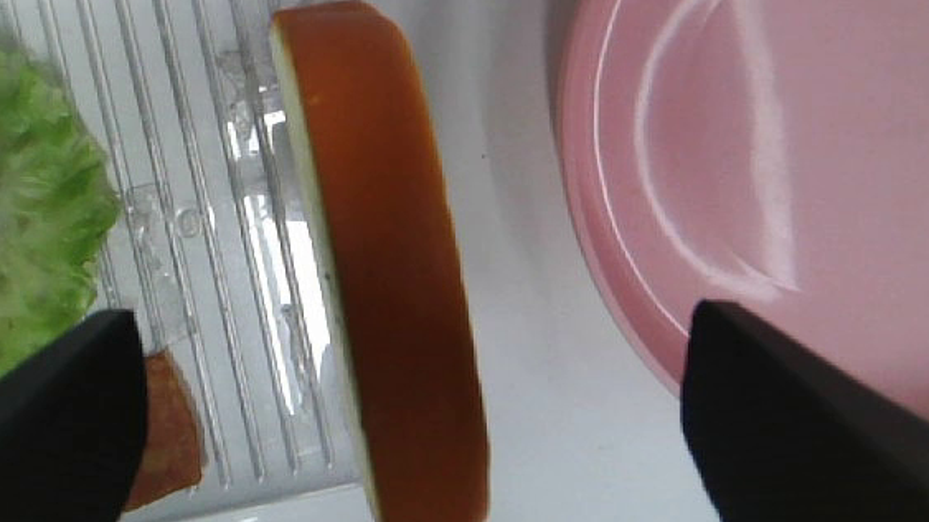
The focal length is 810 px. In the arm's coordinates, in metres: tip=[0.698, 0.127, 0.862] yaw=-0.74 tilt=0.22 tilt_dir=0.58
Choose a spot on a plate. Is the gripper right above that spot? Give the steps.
Plate: pixel (751, 90)
Where the gripper would land: (412, 363)
Error right in the picture ~ 0.113 m
Error up in the picture ~ 0.034 m
Picture right, in the arm's axes = (cos(yaw), sin(yaw)) = (cos(-0.74), sin(-0.74)) = (0.738, -0.674)
Picture up, in the arm's axes = (-sin(yaw), cos(yaw)) = (0.674, 0.738)
Move = error right * picture right + error up * picture up = 0.113 * (0.738, -0.674) + 0.034 * (0.674, 0.738) = (0.106, -0.051) m
Target = tip + move = (0.698, 0.127) + (0.106, -0.051) = (0.804, 0.076) m
Length of the move = sqrt(0.106**2 + (-0.051)**2) = 0.118 m
Lined up (within 0.02 m)? 0.118 >= 0.02, so no
